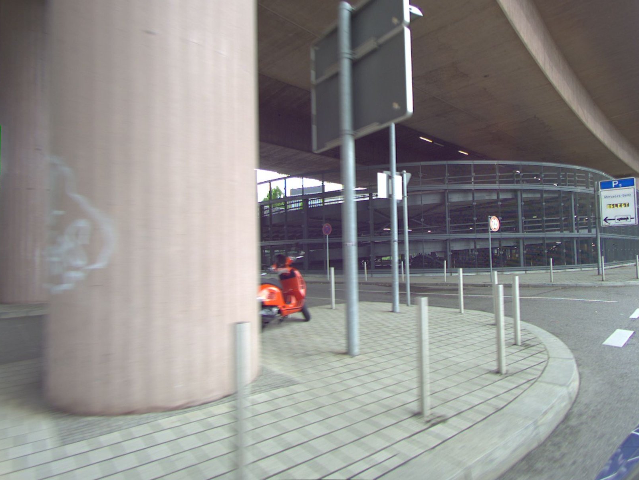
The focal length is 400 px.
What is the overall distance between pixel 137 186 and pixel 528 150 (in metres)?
33.1

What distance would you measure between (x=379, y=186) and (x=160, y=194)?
222 inches

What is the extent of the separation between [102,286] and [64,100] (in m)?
1.56

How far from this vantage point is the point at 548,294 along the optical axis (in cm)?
1177

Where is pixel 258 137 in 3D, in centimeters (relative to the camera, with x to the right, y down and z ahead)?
(-70, -113, 455)

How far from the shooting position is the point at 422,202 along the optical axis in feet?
70.4

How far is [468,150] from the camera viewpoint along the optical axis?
40381 millimetres

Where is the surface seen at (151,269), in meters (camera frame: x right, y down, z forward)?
(-1.37, 0.23, 3.27)

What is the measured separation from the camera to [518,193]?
71.7 ft

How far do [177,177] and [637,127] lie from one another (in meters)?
41.2

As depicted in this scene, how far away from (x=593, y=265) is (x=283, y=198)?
1910 centimetres

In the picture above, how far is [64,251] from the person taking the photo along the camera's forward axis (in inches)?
133

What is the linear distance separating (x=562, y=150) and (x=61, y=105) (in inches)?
1369

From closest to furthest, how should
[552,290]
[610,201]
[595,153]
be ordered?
[552,290], [610,201], [595,153]

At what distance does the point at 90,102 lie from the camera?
10.9 ft

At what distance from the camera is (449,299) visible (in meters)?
11.4

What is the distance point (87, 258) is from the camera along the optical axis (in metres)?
3.28

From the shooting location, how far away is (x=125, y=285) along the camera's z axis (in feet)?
10.6

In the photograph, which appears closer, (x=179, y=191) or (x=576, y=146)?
(x=179, y=191)

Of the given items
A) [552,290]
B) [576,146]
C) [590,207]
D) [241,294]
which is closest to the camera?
[241,294]

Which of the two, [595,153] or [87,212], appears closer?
[87,212]

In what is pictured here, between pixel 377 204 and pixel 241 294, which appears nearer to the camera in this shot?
pixel 241 294

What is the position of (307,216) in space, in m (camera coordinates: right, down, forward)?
(-0.70, -1.37, 24.06)
